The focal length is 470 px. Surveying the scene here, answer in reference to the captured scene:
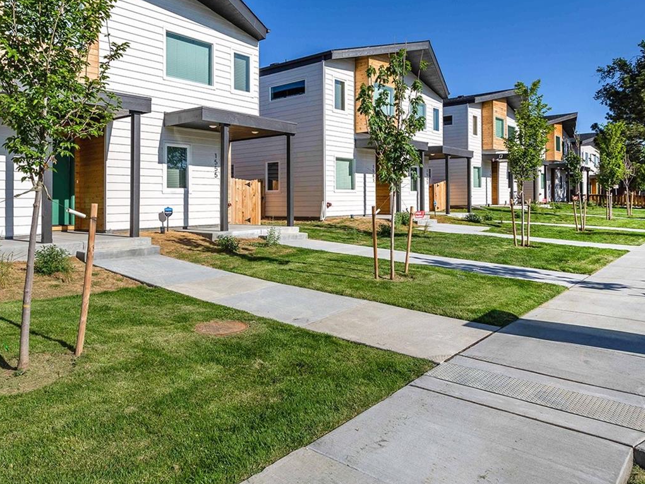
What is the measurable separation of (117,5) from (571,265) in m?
13.6

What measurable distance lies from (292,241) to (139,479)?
11346mm

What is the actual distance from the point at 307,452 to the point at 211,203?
12.6m

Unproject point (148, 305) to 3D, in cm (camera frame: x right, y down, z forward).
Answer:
(-265, 95, 710)

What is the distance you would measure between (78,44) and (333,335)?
4.27 m

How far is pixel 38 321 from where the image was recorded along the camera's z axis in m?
6.06

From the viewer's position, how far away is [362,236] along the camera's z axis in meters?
15.7

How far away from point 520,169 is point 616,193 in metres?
47.0

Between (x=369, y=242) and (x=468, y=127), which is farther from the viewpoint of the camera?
(x=468, y=127)

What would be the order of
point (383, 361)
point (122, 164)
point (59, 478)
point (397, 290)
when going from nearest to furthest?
point (59, 478) < point (383, 361) < point (397, 290) < point (122, 164)

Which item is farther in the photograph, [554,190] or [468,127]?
[554,190]

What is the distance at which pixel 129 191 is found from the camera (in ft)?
41.5

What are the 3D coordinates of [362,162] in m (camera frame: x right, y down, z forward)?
(1.83, -3.66, 21.20)

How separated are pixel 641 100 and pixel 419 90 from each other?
140 feet

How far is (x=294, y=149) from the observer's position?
20092 mm

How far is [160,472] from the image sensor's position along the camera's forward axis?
3000 mm

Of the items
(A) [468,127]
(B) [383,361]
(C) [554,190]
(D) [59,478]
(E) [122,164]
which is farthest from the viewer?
(C) [554,190]

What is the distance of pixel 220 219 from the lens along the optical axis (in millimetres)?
13470

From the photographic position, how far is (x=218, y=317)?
257 inches

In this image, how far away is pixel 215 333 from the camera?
5.80 meters

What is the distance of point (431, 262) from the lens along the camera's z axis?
11.6 metres

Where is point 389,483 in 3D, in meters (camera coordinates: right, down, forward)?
(0.40, 1.46, 2.97)

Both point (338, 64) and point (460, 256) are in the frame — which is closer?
point (460, 256)
